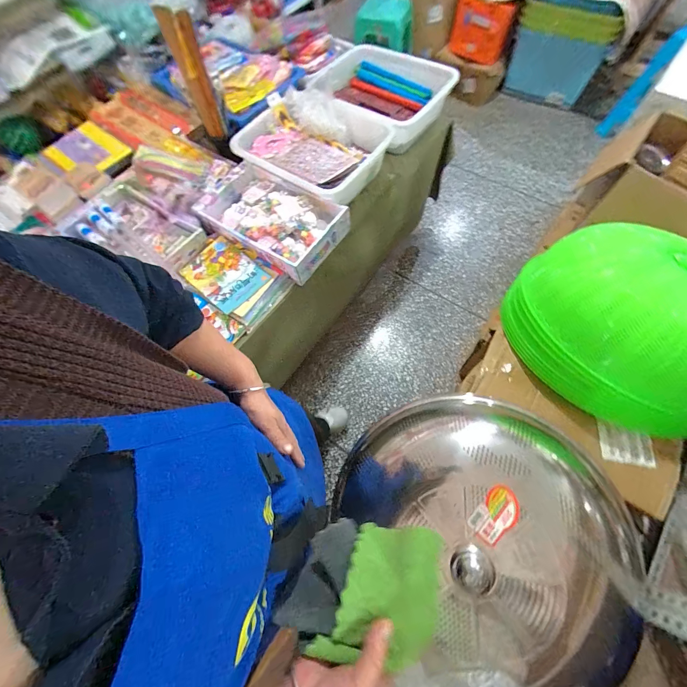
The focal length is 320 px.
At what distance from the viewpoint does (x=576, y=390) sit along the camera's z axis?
717mm

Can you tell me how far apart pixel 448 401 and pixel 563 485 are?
0.31m

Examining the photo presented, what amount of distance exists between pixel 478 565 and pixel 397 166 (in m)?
1.15

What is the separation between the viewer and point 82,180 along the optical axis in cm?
116.8

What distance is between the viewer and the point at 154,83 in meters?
1.34

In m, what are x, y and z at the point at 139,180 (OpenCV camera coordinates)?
(-0.704, -0.564, 1.119)

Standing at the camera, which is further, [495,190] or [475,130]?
[475,130]

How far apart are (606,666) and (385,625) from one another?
550 millimetres

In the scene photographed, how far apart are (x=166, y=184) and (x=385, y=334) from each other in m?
0.98

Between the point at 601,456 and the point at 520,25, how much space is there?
2.39 m

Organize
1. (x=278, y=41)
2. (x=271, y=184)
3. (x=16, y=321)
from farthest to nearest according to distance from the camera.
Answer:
(x=278, y=41), (x=271, y=184), (x=16, y=321)

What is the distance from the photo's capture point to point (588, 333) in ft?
2.21

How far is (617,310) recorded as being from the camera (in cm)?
63.6

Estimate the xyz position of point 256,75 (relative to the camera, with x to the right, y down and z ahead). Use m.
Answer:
(-0.315, -0.972, 1.175)

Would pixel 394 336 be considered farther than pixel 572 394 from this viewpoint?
Yes

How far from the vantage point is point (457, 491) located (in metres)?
0.60

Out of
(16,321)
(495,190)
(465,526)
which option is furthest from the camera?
(495,190)

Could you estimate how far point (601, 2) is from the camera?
1.51m

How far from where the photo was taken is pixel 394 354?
141.1cm

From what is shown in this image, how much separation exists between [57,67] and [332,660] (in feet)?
8.06

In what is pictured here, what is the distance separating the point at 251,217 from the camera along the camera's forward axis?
994 mm

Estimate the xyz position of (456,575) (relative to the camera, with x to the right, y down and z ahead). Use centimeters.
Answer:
(19.3, 39.7, 55.6)

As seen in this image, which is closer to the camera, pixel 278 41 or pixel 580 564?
pixel 580 564
